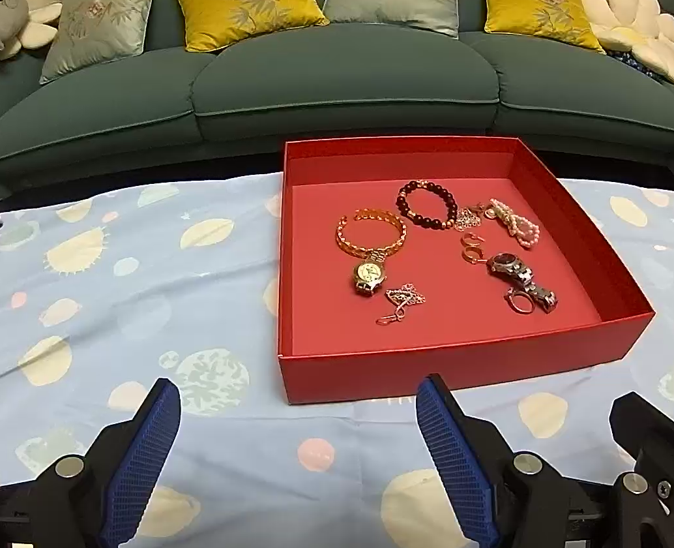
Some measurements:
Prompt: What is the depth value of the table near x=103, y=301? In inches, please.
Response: 11.2 in.

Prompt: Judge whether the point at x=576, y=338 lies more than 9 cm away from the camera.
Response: Yes.

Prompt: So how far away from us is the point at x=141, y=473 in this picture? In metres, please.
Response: 0.073 m.

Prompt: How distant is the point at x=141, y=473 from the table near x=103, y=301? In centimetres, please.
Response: 25.5 cm.

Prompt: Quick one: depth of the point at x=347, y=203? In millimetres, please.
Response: 367 mm.

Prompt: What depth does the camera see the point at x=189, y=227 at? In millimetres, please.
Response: 349 mm.

